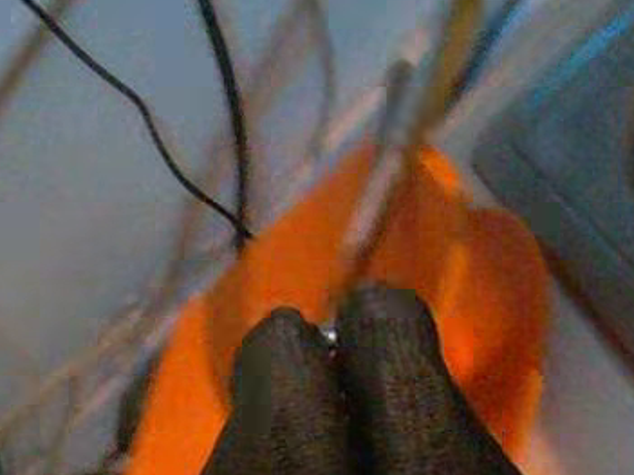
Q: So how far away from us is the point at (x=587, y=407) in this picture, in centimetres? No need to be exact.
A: The point at (x=587, y=407) sits about 24 centimetres away.
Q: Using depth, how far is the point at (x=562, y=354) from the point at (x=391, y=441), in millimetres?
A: Looks like 208 millimetres.
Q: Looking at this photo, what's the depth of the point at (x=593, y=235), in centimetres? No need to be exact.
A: Roughly 29 centimetres.
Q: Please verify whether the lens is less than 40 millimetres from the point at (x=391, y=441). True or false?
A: False
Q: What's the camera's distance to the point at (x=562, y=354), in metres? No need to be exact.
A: Approximately 0.26 metres.
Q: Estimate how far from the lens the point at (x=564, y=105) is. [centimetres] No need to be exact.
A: Estimated at 35 centimetres.
